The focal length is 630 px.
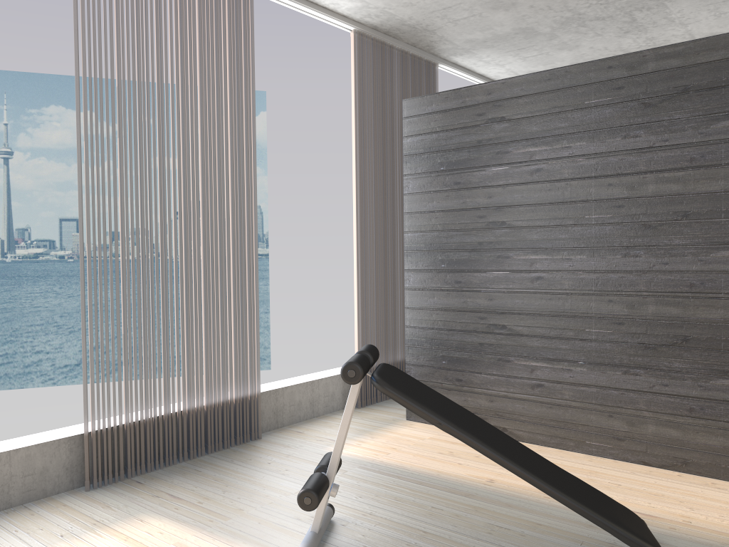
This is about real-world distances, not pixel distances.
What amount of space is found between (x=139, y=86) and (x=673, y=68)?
106 inches

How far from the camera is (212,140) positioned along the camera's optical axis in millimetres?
3603

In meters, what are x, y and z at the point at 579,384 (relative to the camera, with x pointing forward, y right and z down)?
(3.50, 1.19, 0.62)

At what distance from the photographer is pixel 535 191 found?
362 cm

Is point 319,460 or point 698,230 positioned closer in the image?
point 698,230

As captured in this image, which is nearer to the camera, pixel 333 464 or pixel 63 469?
pixel 333 464

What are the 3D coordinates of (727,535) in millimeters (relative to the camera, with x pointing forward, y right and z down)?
(2464, 1416, 1024)

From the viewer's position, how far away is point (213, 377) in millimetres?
3625

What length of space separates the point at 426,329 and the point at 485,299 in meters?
0.49

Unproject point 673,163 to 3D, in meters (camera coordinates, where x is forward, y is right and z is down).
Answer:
(3.15, 1.55, -0.55)

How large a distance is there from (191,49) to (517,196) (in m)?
2.02

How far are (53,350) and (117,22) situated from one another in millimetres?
30352

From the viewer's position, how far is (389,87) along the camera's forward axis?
4834mm

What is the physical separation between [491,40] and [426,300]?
221cm

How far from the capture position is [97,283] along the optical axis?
30.5 m

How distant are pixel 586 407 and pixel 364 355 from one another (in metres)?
1.73

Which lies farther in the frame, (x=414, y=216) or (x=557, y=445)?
(x=414, y=216)

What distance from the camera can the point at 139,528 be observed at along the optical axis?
2.61m

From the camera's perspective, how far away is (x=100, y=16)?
10.0ft

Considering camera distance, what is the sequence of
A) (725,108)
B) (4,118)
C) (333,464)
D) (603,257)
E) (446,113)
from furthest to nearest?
1. (4,118)
2. (446,113)
3. (603,257)
4. (725,108)
5. (333,464)

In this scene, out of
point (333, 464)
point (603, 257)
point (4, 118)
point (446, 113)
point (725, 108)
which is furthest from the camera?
point (4, 118)

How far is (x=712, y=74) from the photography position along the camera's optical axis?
3.03 metres

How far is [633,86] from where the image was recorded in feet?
10.7
